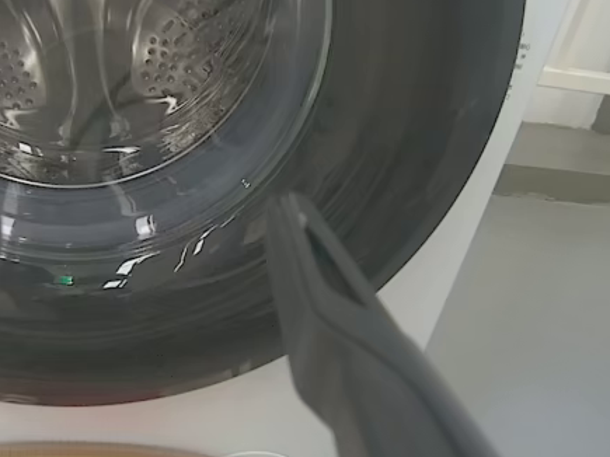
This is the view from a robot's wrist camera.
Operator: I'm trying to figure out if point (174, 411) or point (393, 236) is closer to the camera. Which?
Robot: point (393, 236)
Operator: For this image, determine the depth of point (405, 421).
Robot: about 71 mm
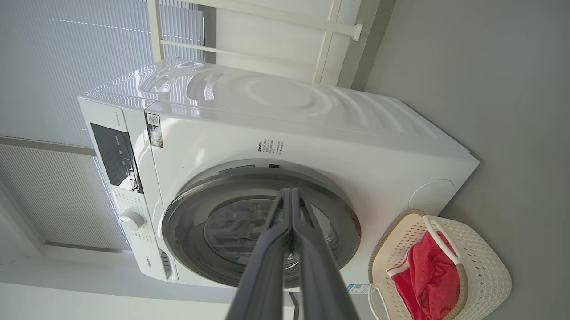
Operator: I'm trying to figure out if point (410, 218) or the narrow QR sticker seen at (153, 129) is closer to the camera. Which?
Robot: the narrow QR sticker seen at (153, 129)
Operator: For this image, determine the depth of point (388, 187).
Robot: about 478 mm
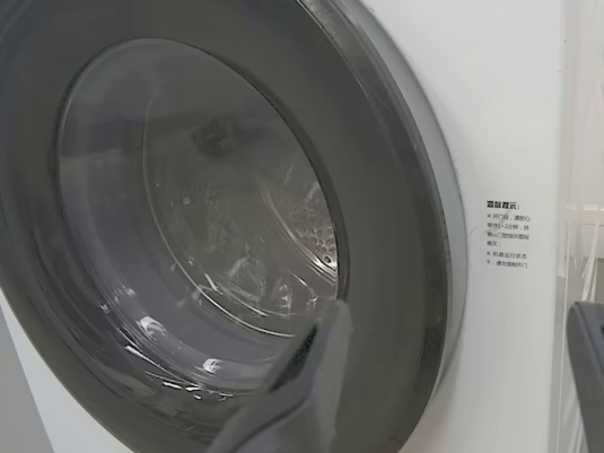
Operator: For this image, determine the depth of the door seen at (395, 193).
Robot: about 335 mm
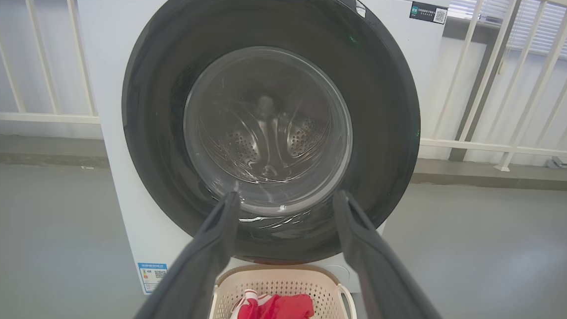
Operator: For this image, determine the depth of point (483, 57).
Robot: about 1320 mm
